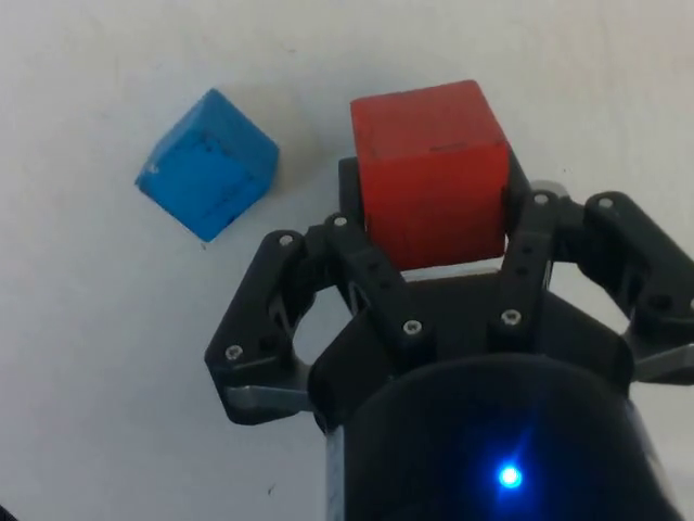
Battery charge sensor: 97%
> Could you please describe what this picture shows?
A black robotic gripper with a glowing blue light is holding a red block between its fingers, while a blue block rests nearby on a pale surface.
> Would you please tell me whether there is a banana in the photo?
No, there is no banana in the photo.
> does the blue cube at pixel column 207, row 164 exceed 20 cm in distance from the camera
Format: JSON
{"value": true}
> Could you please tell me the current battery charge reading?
97%
> Measure how far the blue cube at pixel column 207, row 164 and the spot at pixel column 575, row 190 are from each other. [centimetres] Format: JSON
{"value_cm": 21.4}
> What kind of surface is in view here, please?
A plain, whitish flat surface.
